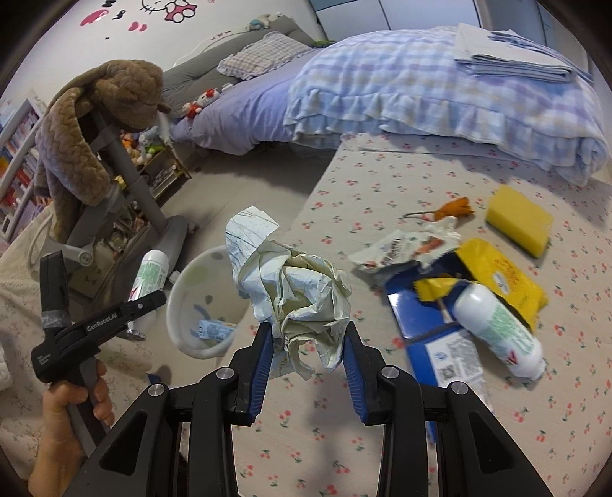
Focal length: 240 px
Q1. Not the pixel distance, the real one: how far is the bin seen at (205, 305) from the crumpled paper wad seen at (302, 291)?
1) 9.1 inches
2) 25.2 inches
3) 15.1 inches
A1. 3) 15.1 inches

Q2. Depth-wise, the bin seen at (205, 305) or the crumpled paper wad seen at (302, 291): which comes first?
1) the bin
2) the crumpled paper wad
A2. 2) the crumpled paper wad

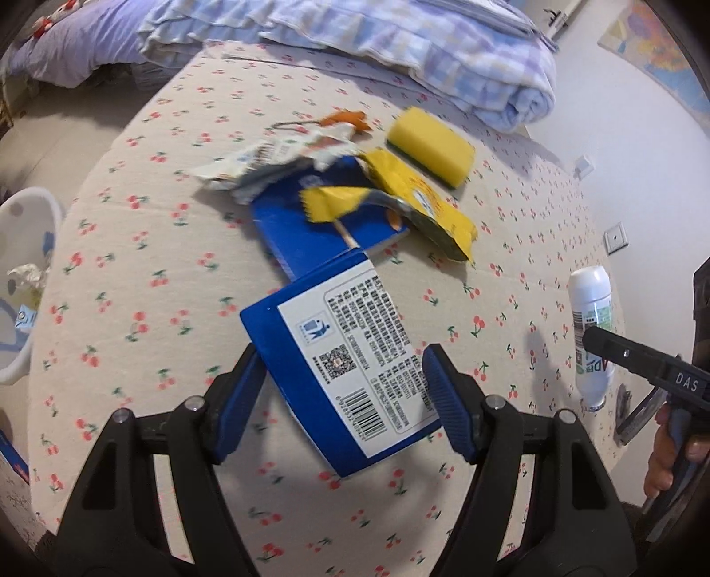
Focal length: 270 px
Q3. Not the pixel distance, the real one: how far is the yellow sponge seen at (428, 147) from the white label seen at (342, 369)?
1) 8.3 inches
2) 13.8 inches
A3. 1) 8.3 inches

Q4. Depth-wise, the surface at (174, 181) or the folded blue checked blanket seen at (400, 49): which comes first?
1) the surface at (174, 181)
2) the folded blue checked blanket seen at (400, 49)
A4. 1) the surface at (174, 181)

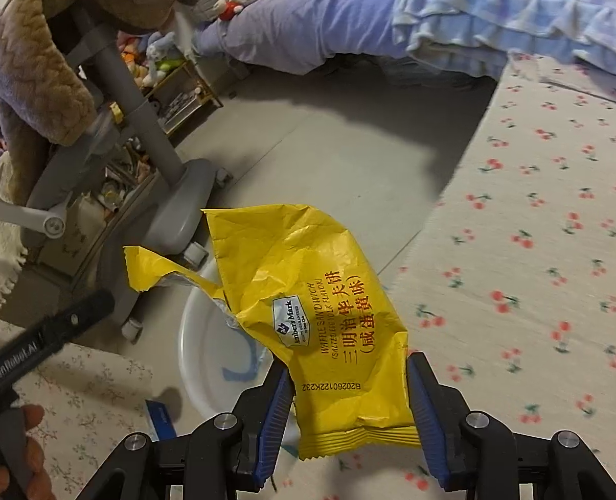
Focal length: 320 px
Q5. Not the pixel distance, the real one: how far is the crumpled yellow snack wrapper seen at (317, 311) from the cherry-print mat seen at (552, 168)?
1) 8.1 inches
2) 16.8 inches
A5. 1) 8.1 inches

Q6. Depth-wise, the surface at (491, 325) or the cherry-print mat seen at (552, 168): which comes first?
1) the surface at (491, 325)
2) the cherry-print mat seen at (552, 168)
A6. 1) the surface at (491, 325)

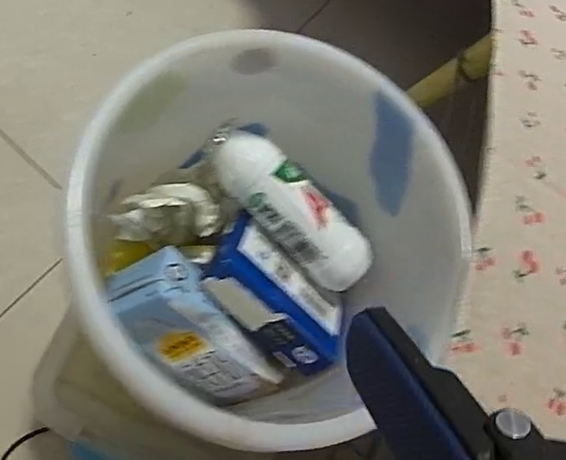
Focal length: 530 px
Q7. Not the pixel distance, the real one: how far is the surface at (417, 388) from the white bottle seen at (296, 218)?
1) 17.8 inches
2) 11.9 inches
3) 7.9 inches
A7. 3) 7.9 inches

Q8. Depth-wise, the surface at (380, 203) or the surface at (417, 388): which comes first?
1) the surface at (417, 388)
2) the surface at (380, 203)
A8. 1) the surface at (417, 388)

